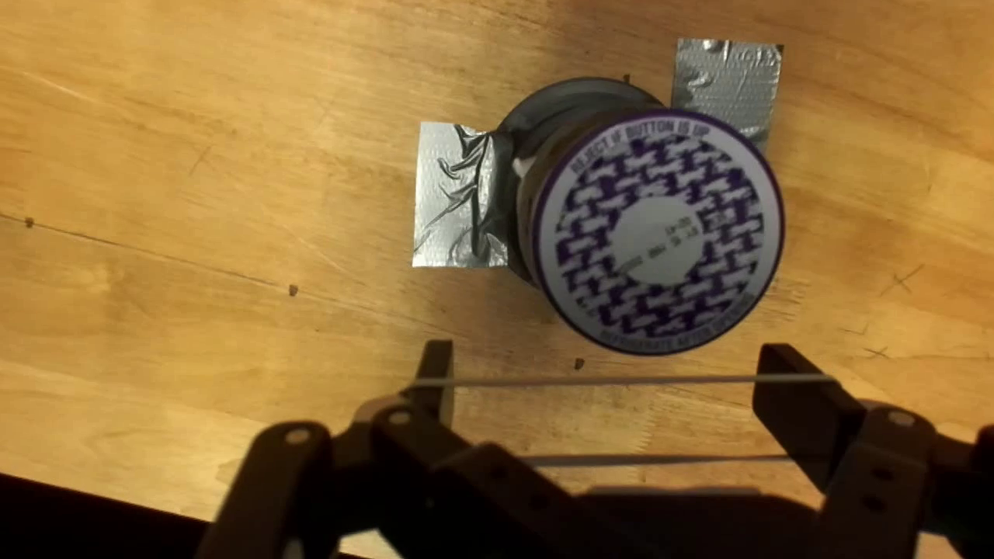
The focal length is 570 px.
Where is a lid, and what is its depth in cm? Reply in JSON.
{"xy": [657, 218], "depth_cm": 14.4}
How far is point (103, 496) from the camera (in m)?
0.313
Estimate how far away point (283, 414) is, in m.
0.301
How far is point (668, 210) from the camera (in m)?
0.143
